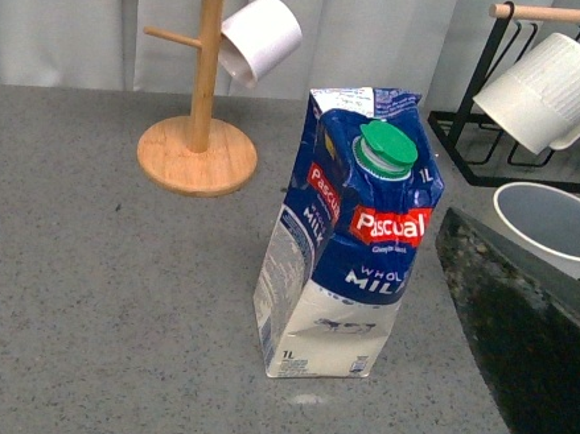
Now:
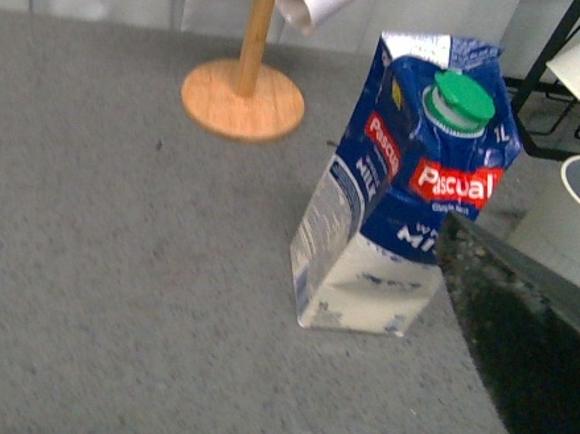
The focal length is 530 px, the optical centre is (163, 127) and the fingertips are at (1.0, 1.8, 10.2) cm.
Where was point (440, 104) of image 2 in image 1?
[368, 153]
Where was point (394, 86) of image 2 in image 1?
[326, 138]
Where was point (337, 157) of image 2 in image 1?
[286, 206]
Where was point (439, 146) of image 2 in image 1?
[371, 191]
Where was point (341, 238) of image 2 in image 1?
[297, 285]
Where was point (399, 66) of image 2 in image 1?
[329, 119]
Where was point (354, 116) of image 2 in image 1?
[296, 167]
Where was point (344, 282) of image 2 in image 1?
[303, 329]
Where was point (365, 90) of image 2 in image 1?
[303, 141]
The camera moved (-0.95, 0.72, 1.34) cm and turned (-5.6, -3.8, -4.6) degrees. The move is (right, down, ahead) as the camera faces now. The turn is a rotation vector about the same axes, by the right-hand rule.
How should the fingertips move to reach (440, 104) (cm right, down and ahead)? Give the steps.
In image 1: (368, 153)
Lens distortion: small
With the camera's turn undone = (368, 153) rotated by (5.6, 3.8, 4.6) degrees = (408, 119)
Shift in x = 408 - 440 = -32 px
Pixels from centre = 408 - 163 = 245 px
Depth = (focal length × move right - pixels from centre × move ahead) / shift = (530 × (-0.95) - 245 × 1.34) / (-32) = (-503.5 - 328.3) / (-32) = -831.8 / (-32) = 26.0 cm
Right of the camera = (x - centre x) × depth / focal length = (440 - 163) × 26.0 / 530 = 13.6 cm
Down from the camera = (y - centre y) × depth / focal length = (104 - 127) × 26.0 / 530 = -1.1 cm
Offset = (right, down, depth) - fingertips = (13.6, -1.1, 26.0) - (1.0, 1.8, 10.2) = (12.6, -2.9, 15.8) cm
Is that point where the fingertips would close? no
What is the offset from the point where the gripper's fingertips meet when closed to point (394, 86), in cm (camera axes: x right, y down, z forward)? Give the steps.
In image 1: (326, 138)
Lens distortion: small
With the camera's turn undone = (326, 138) rotated by (5.6, 3.8, 4.6) degrees = (366, 101)
Shift in x = 366 - 394 = -28 px
Pixels from centre = 366 - 163 = 203 px
Depth = (focal length × move right - pixels from centre × move ahead) / shift = (530 × (-0.95) - 203 × 1.34) / (-28) = (-503.5 - 272.02) / (-28) = -775.52 / (-28) = 27.7 cm
Right of the camera = (x - centre x) × depth / focal length = (394 - 163) × 27.7 / 530 = 12.1 cm
Down from the camera = (y - centre y) × depth / focal length = (86 - 127) × 27.7 / 530 = -2.1 cm
Offset = (right, down, depth) - fingertips = (12.1, -2.1, 27.7) - (1.0, 1.8, 10.2) = (11.1, -3.9, 17.5) cm
Is that point where the fingertips would close? no
